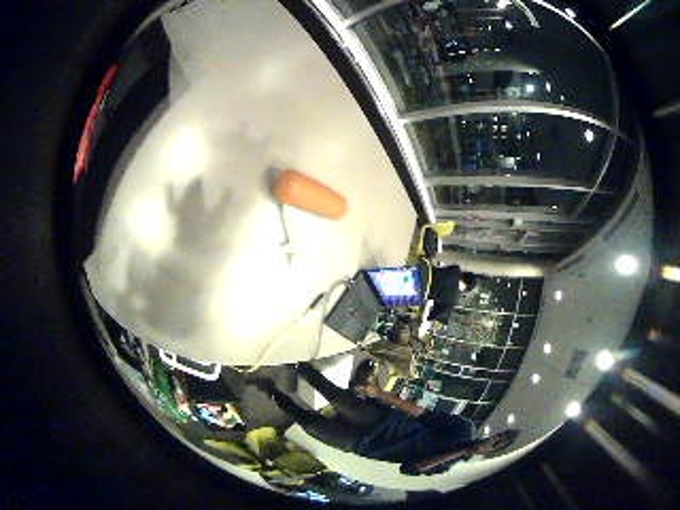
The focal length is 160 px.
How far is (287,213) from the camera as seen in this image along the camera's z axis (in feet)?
1.187

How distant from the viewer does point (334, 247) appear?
1.704 feet

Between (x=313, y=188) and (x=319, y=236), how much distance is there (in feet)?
0.574

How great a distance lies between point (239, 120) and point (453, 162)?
441.6 cm

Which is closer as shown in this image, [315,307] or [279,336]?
[279,336]

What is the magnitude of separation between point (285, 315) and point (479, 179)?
9.444 feet

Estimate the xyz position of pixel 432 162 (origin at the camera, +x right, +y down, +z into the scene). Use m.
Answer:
(1.328, -0.936, 2.721)

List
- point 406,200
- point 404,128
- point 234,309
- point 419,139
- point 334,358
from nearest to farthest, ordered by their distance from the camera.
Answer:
point 234,309 < point 406,200 < point 334,358 < point 404,128 < point 419,139

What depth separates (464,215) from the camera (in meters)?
3.022

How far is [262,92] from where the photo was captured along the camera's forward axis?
0.279 meters

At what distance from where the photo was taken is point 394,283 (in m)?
0.635

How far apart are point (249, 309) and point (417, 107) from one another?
2.453 m

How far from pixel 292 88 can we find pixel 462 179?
2728mm

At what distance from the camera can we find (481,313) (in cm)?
368.9

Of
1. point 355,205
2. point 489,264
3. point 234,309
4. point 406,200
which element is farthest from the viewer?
point 489,264

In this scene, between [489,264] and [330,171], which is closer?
[330,171]

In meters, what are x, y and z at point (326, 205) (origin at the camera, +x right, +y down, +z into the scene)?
(-0.084, -0.020, 0.382)

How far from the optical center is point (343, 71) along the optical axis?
1.431m

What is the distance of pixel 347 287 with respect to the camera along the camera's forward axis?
0.571 metres

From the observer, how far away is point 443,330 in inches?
158.75

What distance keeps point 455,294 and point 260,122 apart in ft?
5.258

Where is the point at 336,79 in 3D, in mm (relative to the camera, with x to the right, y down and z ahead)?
(-84, -469, 452)

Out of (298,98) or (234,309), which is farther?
(298,98)
